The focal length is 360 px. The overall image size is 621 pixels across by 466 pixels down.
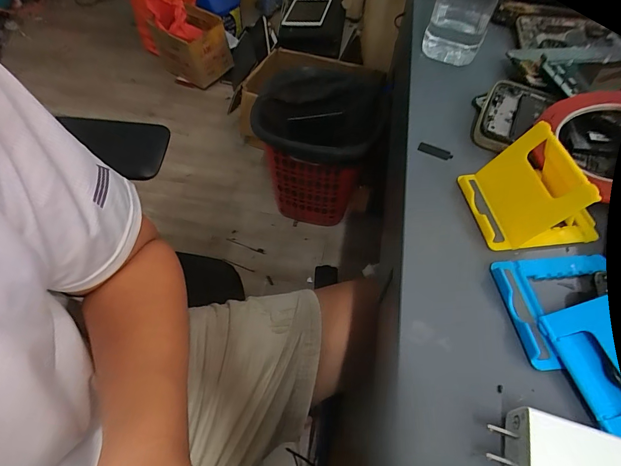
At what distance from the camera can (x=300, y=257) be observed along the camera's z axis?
1080mm

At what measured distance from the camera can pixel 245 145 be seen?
134.7 cm

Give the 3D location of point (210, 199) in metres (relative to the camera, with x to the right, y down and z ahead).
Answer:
(-0.334, -0.114, 1.193)

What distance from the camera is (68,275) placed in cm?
26.3

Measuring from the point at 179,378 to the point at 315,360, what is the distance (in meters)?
0.24

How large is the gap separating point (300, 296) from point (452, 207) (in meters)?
0.29

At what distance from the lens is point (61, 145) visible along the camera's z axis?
0.788 ft

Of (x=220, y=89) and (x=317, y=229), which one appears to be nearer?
(x=317, y=229)

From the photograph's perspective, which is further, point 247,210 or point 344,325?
point 247,210

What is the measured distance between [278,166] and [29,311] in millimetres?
751

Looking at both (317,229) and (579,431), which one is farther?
(317,229)

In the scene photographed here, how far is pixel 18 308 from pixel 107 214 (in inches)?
3.86

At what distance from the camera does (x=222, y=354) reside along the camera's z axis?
42.7 cm

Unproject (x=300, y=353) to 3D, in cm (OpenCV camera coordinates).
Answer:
(-1.2, 15.2, 45.0)

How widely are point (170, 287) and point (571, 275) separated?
0.31 metres

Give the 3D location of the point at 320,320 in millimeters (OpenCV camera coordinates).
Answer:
(13, 117, 476)

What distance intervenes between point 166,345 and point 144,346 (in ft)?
0.05

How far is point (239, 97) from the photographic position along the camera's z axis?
1.21 metres

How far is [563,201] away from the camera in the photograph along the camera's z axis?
0.22 m

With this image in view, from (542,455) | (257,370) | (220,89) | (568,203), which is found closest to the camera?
(542,455)

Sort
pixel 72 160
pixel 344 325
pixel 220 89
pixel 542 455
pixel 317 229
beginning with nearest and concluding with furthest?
pixel 542 455
pixel 72 160
pixel 344 325
pixel 317 229
pixel 220 89

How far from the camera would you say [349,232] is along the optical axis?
1.10 meters

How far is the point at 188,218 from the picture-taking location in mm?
1170
